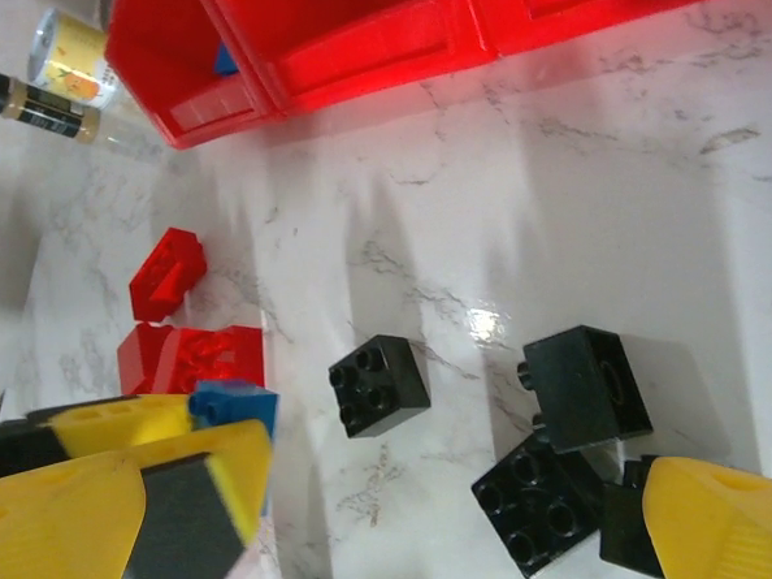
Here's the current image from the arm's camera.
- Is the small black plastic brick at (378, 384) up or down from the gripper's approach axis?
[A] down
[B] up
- [A]
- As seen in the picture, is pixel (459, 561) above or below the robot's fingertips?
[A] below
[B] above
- [A]
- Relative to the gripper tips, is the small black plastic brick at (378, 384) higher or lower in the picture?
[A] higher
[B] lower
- [A]
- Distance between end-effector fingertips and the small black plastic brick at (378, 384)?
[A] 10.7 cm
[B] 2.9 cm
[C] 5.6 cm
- [A]
